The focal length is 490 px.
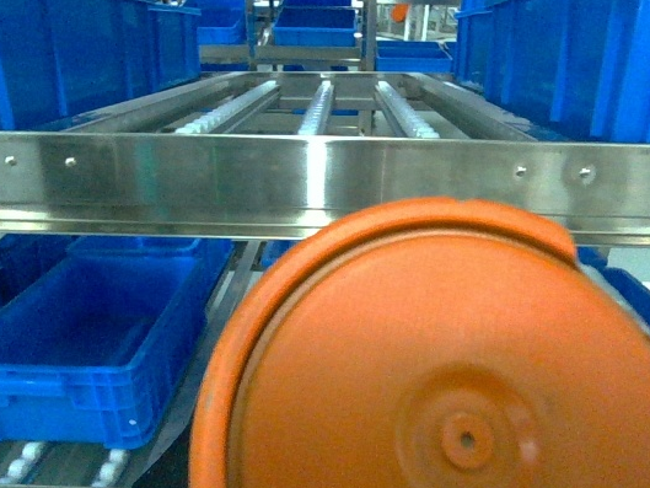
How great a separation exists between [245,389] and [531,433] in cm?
5.1

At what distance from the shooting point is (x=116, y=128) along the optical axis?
1.805ft

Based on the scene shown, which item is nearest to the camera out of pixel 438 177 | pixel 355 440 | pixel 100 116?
pixel 355 440

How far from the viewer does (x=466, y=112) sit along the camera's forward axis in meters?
0.68

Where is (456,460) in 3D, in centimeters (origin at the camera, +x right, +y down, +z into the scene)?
(2.2, 3.7, 8.4)

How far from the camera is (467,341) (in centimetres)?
8.9

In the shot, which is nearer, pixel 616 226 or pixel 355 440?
pixel 355 440

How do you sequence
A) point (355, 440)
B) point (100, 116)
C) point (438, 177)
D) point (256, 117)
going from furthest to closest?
point (256, 117) > point (100, 116) > point (438, 177) > point (355, 440)

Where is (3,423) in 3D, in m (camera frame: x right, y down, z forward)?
(-0.523, 0.292, 0.802)

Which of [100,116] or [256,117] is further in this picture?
[256,117]

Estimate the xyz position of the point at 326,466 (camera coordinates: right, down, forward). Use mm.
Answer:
(0, 39, 86)

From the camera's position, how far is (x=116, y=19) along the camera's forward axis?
70.4cm

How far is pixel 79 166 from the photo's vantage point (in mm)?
447

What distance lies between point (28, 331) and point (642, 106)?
105.7 centimetres

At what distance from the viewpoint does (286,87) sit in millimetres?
1307

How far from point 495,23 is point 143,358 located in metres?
0.77

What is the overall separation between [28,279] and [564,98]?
1237mm

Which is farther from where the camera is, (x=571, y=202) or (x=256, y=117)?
(x=256, y=117)

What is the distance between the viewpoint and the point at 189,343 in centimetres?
103.3

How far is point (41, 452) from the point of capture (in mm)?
814

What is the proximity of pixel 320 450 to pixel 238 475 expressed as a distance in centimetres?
1.5

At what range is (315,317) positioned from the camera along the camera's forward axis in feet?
0.30
